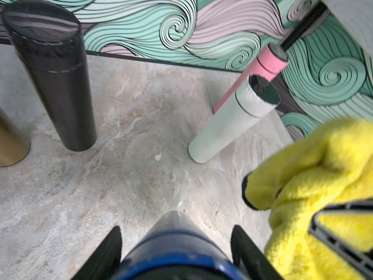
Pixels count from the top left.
Seen from the camera, the yellow cloth at (319, 169) lies at a depth of 0.106 m.
Seen from the camera, the white thermos at (235, 120) lies at a depth of 0.276 m.
A gripper closing on the white thermos at (235, 120) needs an opening of about 0.061 m.
